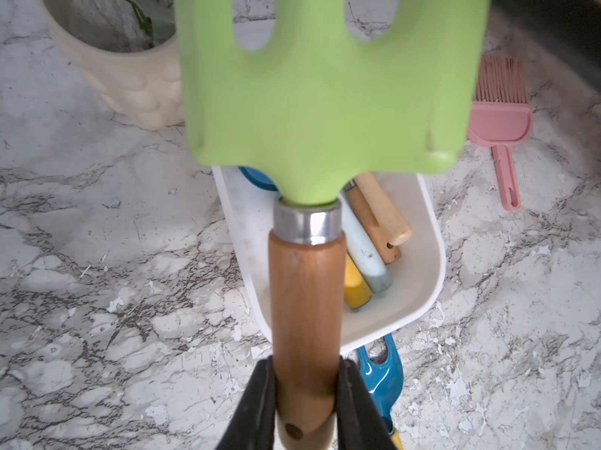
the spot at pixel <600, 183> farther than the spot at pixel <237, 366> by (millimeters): 153
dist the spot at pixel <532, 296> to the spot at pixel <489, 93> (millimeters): 252
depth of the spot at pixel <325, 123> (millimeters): 54
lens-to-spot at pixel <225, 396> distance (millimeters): 217
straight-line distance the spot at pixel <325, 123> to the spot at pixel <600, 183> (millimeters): 549
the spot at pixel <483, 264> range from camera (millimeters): 302
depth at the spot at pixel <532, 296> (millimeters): 314
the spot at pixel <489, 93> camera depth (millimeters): 336
